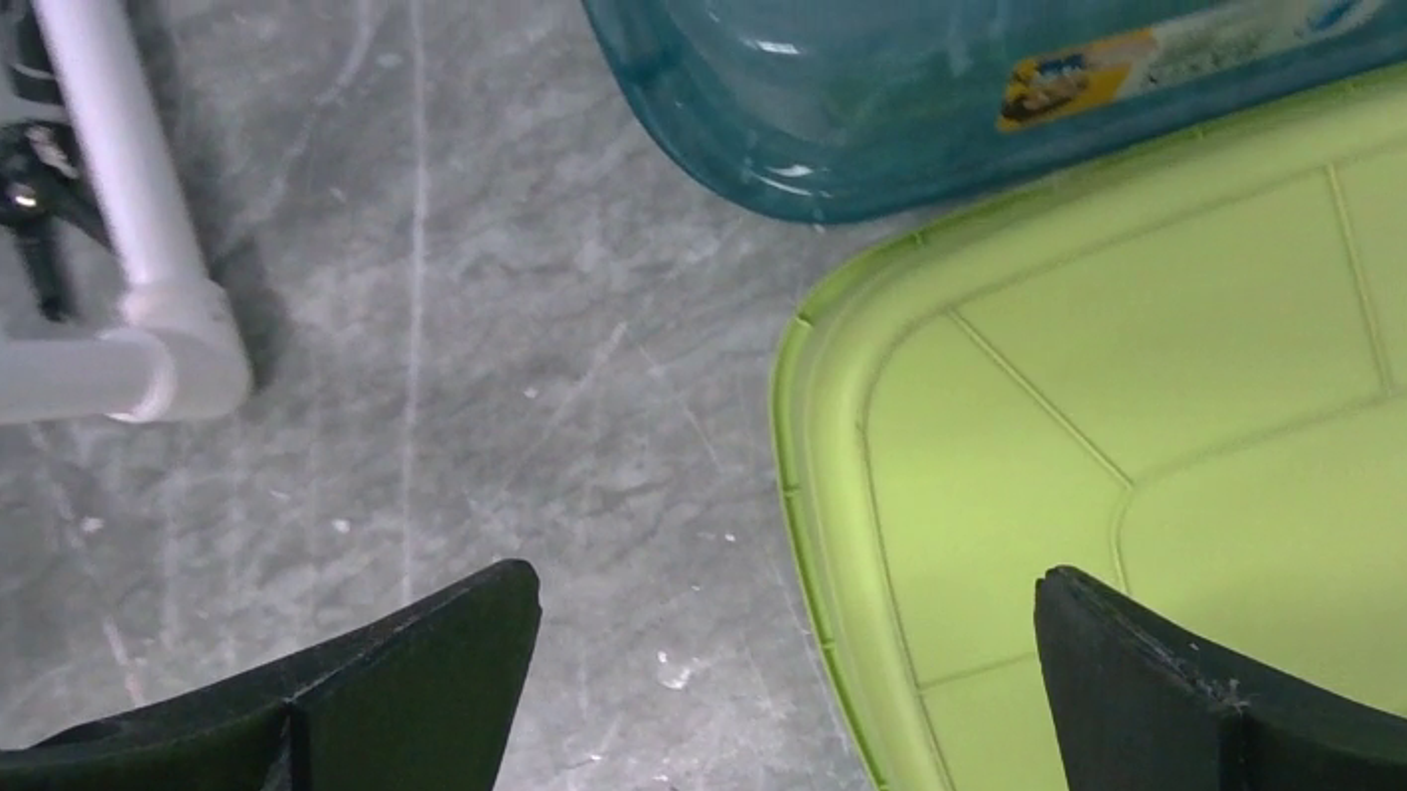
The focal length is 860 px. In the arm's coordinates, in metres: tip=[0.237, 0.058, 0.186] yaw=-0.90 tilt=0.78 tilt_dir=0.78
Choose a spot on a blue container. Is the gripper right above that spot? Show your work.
Blue container: at (847, 110)
Where the gripper would land: (839, 504)
Offset right in the picture ≈ -0.001 m
Offset up in the picture ≈ 0.119 m
Picture right, in the arm's axes = (cos(yaw), sin(yaw)) = (cos(-0.90), sin(-0.90)) = (0.622, -0.783)
Picture up, in the arm's axes = (-sin(yaw), cos(yaw)) = (0.783, 0.622)
Move = offset right × picture right + offset up × picture up = -0.001 × (0.622, -0.783) + 0.119 × (0.783, 0.622) = (0.093, 0.075) m
New position = tip + move = (0.237, 0.058) + (0.093, 0.075) = (0.330, 0.133) m
Distance to move = √(0.093² + 0.075²) = 0.119 m
Lined up (within 0.02 m)? 0.119 ≥ 0.02, so no
